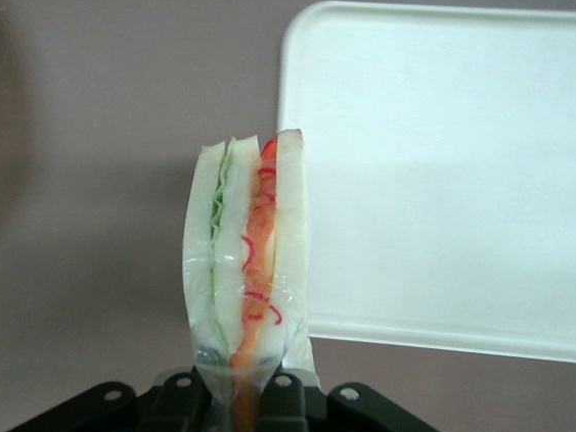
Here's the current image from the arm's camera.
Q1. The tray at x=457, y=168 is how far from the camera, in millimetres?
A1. About 316 mm

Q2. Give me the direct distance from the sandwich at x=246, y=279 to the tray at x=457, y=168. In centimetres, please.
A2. About 24 cm

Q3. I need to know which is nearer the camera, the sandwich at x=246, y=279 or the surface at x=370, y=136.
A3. The sandwich at x=246, y=279

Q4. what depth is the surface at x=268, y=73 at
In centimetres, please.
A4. About 31 cm

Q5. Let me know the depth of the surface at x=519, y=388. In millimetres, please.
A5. About 366 mm

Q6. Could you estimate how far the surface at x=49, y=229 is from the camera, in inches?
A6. About 14 in

